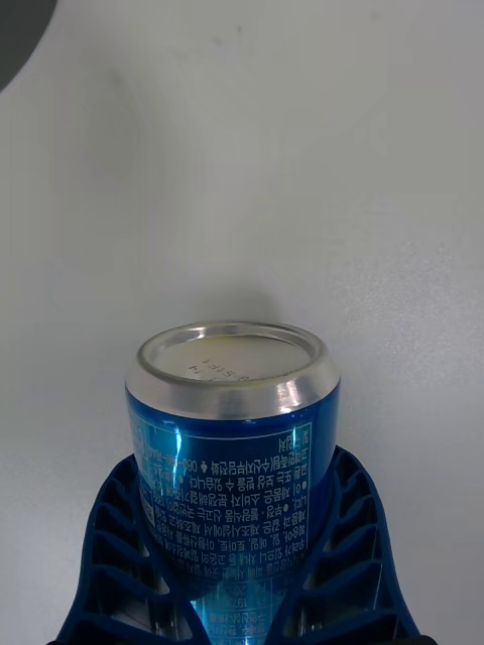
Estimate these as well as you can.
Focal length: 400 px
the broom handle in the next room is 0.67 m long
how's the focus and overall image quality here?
a bit soft and grainy
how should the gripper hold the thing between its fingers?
gently, so it doesn't dent
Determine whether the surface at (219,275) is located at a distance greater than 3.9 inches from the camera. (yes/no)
Yes.
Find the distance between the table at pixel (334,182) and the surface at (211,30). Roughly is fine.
3 inches.
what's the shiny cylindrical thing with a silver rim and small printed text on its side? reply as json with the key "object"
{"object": "can"}
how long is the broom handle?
the broom handle is 0.67 m long.
